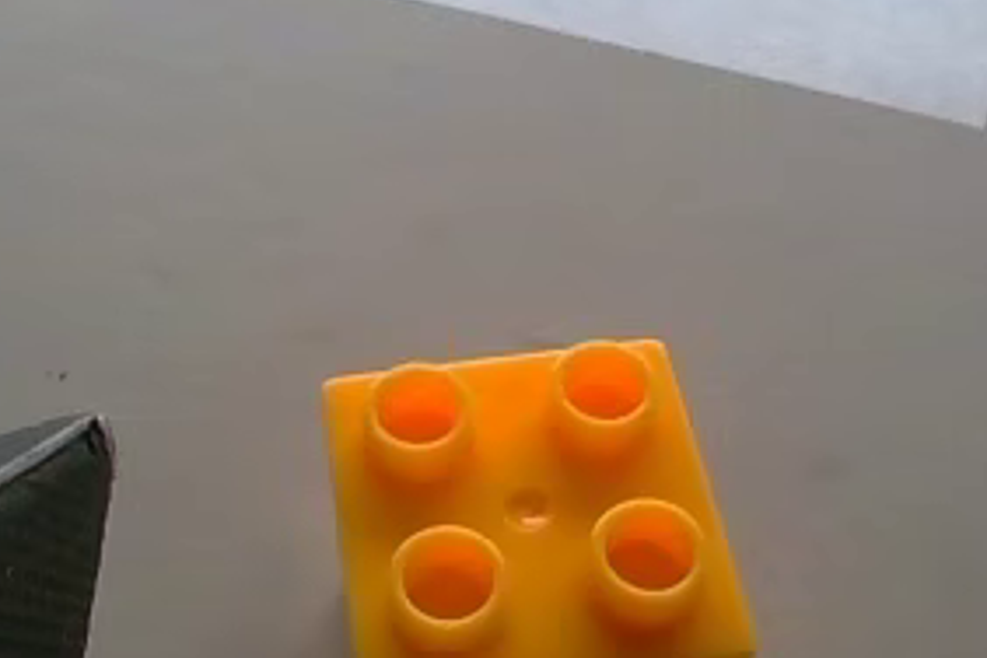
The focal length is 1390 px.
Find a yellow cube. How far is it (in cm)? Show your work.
Position in the image: (544, 596)
Edges: (350, 617), (731, 560)
Span in the image = √((731 − 350)² + (617 − 560)²) = 385 px
Physical span ≈ 3.1 cm
Distance = focal length × physical span / span in the image = 1390 × 3.1 / 385 = 11.2 cm
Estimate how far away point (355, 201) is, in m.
0.188
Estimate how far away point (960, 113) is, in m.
0.198
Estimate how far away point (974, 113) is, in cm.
19.8
